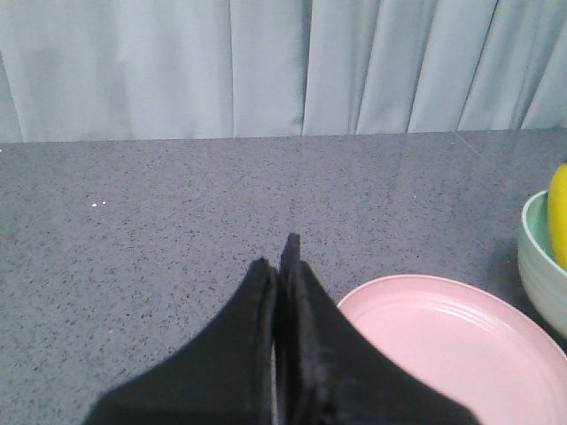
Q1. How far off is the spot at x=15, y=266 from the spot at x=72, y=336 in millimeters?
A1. about 123 millimeters

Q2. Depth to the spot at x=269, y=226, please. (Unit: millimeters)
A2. about 520 millimeters

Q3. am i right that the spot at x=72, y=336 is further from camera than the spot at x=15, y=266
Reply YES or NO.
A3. NO

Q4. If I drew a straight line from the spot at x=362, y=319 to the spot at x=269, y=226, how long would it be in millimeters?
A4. about 174 millimeters

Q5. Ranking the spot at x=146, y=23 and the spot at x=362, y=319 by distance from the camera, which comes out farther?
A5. the spot at x=146, y=23

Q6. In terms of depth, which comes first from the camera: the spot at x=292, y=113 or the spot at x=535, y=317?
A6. the spot at x=535, y=317

